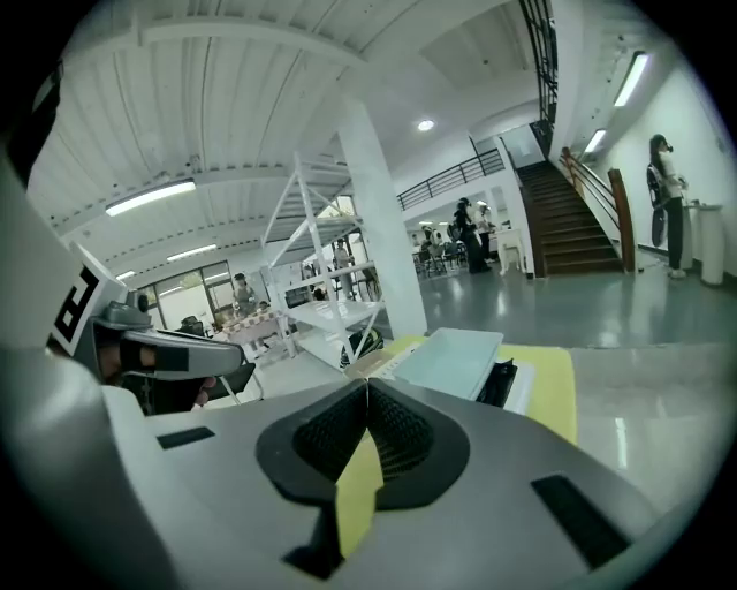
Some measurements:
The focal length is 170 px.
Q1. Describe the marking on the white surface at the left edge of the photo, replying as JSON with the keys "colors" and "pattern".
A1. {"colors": ["black", "white"], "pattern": "blocky square marker"}

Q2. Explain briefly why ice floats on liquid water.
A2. Ice floats because water expands as it freezes, making ice less dense than liquid water.

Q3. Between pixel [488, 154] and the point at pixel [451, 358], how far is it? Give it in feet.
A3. 25.9 ft

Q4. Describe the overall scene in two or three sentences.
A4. This is a wide fisheye view of a large indoor space with white walls, a ribbed white ceiling and a shiny floor. Several people are standing around in the background, near tables, a tall white shelving unit and a dark staircase with railings. A gripper with black textured fingers fills the foreground.

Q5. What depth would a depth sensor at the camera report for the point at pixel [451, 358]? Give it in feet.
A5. 1.2 ft

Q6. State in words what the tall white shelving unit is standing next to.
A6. The shelving unit is standing next to a white pillar.

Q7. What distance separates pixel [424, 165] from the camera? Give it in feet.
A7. 20.6 ft

